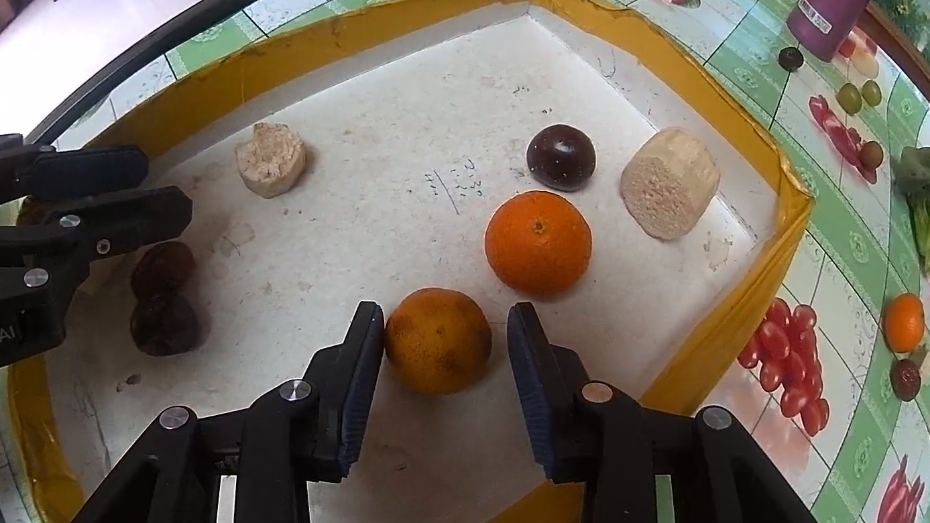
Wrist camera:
Reading the image from its top edge downward, does the beige chunk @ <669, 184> come after the cherry tomato @ <773, 338>?
no
Would shoving the beige chunk leftward bring it closer to the middle of the picture?
yes
From the camera's view, can you rule out the cherry tomato @ <773, 338> being to the left of the small orange @ <538, 241>?
yes
Which side of the cherry tomato @ <773, 338> is the inner side, facing the small orange @ <538, 241>, in the image, left or right?
left
